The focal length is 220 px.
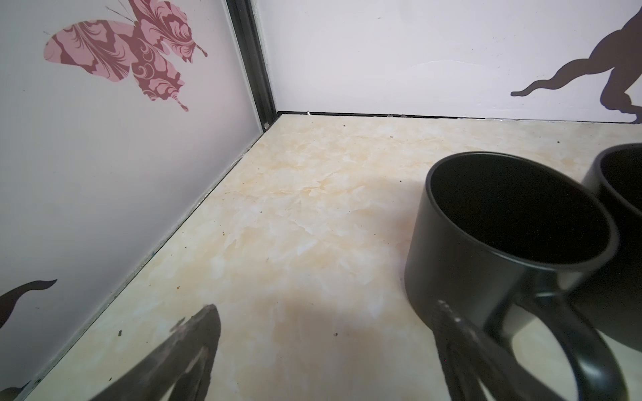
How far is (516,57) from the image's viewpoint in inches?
13.61

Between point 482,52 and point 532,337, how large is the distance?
14.82 inches

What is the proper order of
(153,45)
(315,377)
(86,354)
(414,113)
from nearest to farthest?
(315,377)
(86,354)
(153,45)
(414,113)

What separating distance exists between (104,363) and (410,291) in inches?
8.94

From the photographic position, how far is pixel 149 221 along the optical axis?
26.9 centimetres

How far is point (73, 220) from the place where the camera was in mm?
205

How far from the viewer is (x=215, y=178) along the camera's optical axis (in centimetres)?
37.2

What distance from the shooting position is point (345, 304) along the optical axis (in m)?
0.18

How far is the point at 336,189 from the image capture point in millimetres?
272

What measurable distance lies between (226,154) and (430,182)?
0.35 metres

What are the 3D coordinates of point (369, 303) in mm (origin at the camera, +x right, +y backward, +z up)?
(36, -175, -82)

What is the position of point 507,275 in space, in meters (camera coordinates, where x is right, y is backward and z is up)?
(0.081, -0.099, -0.035)

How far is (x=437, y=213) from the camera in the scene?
0.12 m

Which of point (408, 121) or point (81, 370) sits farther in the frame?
point (408, 121)

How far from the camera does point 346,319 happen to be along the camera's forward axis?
0.550 feet

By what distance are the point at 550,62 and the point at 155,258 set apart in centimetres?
58.0

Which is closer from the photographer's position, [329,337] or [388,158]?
[329,337]
